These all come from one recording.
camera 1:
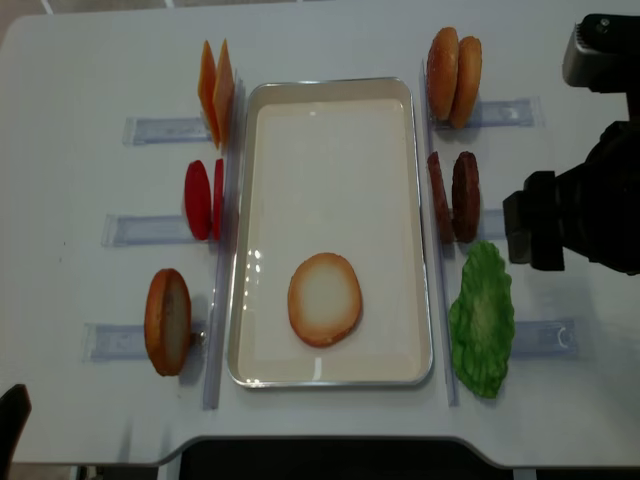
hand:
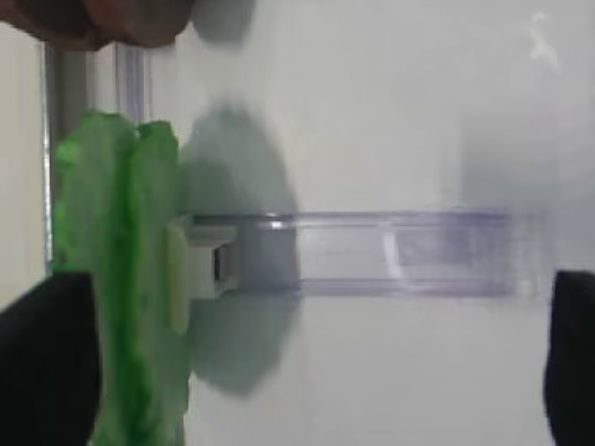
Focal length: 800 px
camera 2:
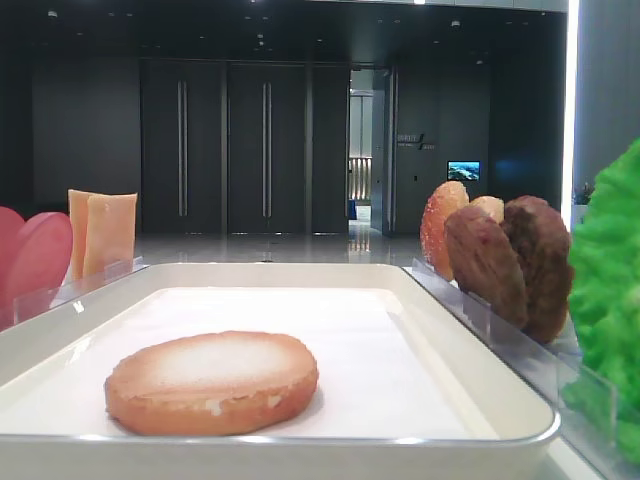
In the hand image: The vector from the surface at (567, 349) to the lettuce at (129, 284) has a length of 0.16 metres.
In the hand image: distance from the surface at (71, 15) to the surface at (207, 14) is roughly 0.07 metres
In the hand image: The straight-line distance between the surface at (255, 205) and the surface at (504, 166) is 0.10 metres.
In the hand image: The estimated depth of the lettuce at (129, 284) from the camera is 0.25 metres.
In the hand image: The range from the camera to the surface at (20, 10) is 0.27 metres.
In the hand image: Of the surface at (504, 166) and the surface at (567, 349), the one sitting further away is the surface at (504, 166).
